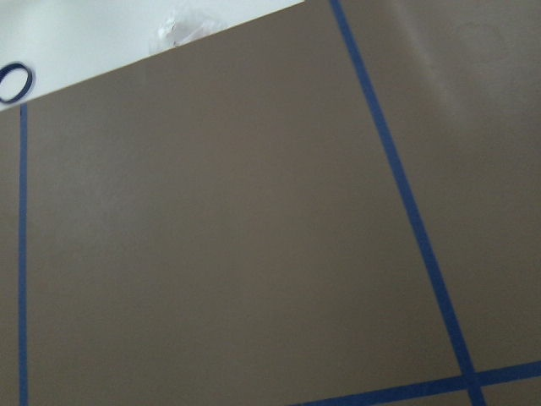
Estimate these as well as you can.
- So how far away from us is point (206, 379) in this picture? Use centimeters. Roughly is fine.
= 36
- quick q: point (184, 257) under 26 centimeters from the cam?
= no
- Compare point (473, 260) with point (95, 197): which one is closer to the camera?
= point (473, 260)
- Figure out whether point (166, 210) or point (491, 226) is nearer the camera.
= point (491, 226)
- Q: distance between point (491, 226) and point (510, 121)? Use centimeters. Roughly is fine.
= 10
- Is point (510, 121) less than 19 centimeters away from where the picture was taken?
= no
